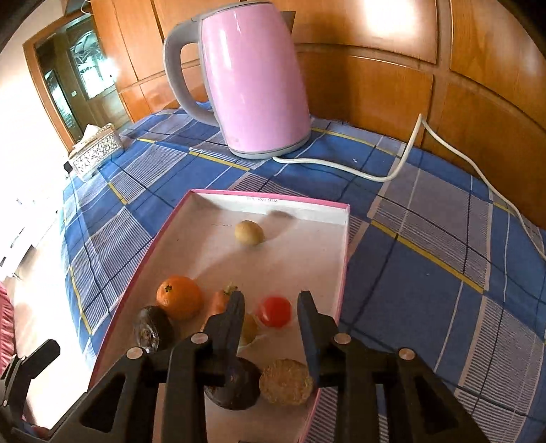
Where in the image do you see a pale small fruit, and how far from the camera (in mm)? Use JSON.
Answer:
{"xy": [249, 232], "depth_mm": 204}

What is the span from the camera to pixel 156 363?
61 mm

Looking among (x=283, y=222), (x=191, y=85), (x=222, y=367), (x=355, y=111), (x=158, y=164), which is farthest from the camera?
(x=191, y=85)

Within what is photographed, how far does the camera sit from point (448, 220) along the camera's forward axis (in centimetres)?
20.7

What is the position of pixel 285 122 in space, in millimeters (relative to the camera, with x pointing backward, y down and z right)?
(-284, -139, 17)

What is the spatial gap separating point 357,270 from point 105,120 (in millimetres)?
4522

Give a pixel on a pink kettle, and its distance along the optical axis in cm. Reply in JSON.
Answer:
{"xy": [247, 80], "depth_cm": 23.5}

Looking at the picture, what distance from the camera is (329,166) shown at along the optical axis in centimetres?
28.4

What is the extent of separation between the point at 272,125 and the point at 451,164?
29.8 centimetres

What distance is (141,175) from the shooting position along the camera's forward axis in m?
0.378

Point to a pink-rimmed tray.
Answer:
(342,247)

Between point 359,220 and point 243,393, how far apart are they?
0.196m

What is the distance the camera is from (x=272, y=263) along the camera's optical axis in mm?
199

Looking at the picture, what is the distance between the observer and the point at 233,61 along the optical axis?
0.217 m

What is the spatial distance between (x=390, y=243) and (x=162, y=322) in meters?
0.223

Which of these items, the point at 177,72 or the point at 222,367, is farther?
the point at 177,72

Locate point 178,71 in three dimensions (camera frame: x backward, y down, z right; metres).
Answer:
(-0.239, -0.221, -0.134)

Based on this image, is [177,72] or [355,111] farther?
[355,111]

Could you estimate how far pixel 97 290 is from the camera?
0.204m

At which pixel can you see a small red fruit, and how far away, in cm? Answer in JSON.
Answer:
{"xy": [274, 310], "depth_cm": 15.0}

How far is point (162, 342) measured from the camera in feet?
0.445
